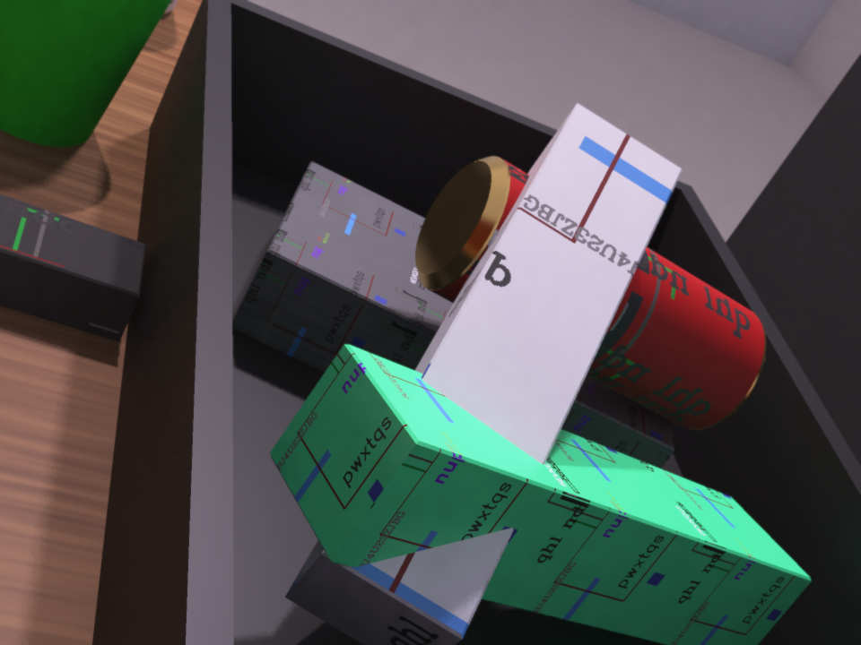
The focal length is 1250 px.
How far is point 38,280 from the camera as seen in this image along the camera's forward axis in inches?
16.64

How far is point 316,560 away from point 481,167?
0.555ft

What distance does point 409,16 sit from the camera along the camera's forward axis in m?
3.013

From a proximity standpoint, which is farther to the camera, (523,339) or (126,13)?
(126,13)

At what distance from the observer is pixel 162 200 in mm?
469

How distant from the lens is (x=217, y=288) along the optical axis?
35.8 centimetres

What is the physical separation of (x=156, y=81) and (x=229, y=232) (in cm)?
26.2

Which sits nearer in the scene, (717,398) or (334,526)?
(334,526)

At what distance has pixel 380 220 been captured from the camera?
518mm

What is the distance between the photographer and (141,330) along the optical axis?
0.421 metres

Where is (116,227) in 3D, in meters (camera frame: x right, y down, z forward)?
(-0.126, -0.038, 0.499)

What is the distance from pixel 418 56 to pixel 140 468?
2546mm

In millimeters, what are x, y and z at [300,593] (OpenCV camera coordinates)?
(-36, 76, 347)

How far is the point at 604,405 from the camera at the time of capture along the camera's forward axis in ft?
1.585

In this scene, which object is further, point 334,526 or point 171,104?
point 171,104

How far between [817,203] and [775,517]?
42.5cm

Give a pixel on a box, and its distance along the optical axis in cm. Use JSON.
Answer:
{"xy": [512, 363], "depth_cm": 36.5}

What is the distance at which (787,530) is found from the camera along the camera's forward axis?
0.476 meters
